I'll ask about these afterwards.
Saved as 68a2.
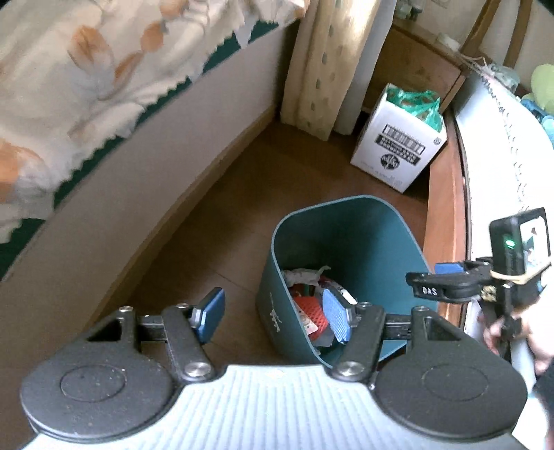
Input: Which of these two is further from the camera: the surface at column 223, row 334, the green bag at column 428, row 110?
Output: green bag at column 428, row 110
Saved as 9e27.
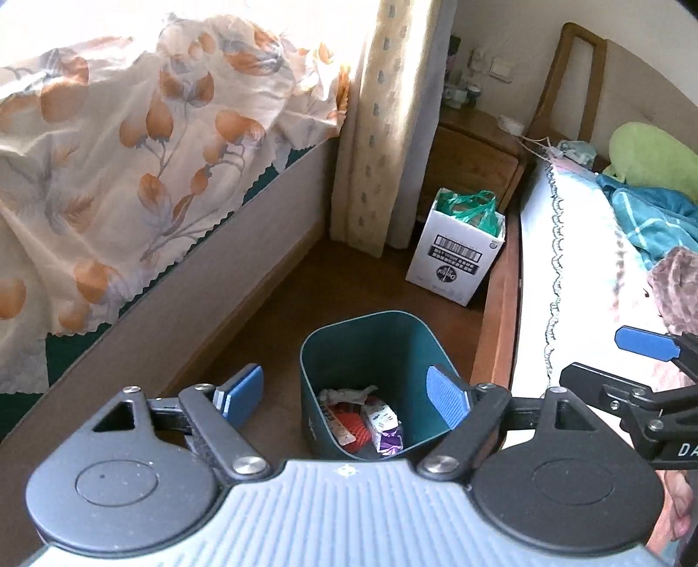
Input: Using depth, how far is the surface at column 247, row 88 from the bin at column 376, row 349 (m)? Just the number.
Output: 0.524
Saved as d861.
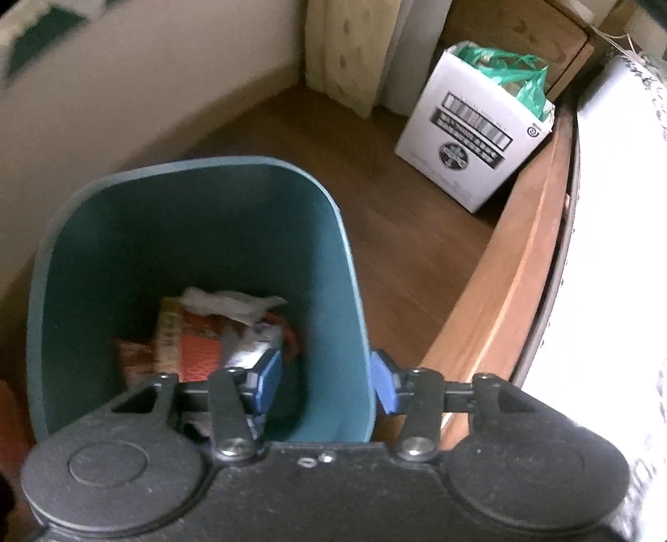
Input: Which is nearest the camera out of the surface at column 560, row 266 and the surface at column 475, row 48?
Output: surface at column 560, row 266
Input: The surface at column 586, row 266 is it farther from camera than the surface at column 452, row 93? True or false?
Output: false
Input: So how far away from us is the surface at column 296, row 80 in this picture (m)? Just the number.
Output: 0.624
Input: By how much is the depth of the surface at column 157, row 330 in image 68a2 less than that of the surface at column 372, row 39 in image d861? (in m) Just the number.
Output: 0.357
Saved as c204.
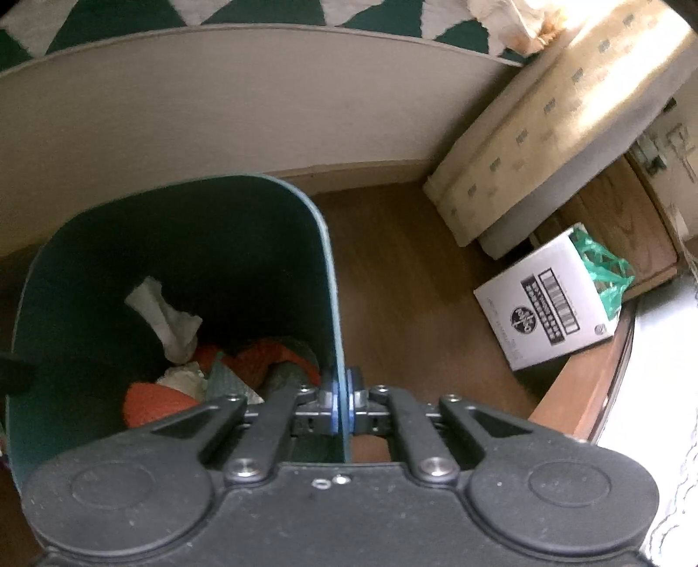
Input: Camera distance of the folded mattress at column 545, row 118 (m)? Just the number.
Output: 0.406
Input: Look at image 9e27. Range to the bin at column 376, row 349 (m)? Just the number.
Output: 0.649
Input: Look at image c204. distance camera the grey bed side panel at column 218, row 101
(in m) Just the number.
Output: 0.300
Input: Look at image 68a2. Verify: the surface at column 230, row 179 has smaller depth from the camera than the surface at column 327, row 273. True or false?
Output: false
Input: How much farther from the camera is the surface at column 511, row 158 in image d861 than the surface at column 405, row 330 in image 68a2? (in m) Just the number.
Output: 0.356
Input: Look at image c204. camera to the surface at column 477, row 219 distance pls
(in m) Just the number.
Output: 0.630
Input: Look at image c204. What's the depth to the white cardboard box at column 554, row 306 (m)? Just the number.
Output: 0.508
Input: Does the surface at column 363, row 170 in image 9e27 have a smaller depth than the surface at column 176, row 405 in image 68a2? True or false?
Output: false
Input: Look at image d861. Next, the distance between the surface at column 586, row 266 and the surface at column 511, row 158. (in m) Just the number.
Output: 0.300
